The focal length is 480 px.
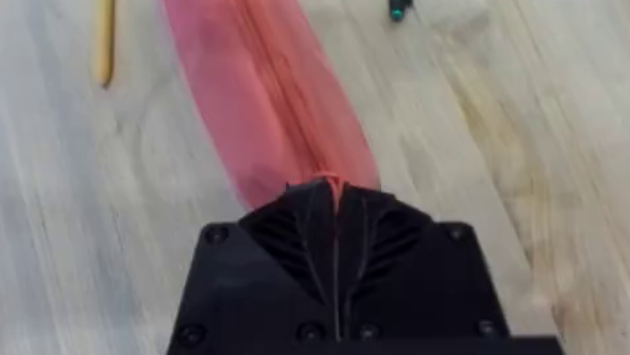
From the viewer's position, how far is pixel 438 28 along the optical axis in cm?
31.5

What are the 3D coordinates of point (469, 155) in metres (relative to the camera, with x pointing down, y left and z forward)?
(-0.014, -0.097, 0.300)

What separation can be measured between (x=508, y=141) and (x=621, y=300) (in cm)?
11.3

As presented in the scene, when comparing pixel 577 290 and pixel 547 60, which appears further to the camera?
pixel 547 60

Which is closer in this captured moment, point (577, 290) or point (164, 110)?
point (577, 290)

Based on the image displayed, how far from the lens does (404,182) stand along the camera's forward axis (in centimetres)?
30.0

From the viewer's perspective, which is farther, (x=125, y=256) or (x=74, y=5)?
(x=74, y=5)

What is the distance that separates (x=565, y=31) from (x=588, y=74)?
33mm

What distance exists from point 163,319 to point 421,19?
0.25m

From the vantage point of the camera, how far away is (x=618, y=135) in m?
0.29

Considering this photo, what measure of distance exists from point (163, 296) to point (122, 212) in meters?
0.06

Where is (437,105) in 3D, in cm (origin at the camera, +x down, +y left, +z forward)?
(-4.6, -7.9, 30.7)

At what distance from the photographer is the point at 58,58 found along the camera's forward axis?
0.33 meters

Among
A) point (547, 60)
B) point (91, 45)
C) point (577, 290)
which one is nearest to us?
point (577, 290)

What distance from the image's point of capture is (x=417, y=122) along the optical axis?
30.6 cm

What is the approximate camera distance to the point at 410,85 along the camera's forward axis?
0.31 meters

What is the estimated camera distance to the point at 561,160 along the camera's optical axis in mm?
295

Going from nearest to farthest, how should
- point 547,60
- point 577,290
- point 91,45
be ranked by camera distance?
1. point 577,290
2. point 547,60
3. point 91,45

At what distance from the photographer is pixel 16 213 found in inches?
12.49

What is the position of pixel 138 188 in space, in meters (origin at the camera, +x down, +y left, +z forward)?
(0.007, 0.112, 0.314)

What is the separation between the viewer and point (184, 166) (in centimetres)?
31.4

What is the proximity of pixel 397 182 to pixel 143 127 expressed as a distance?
168 mm

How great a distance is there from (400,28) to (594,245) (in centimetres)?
18.2
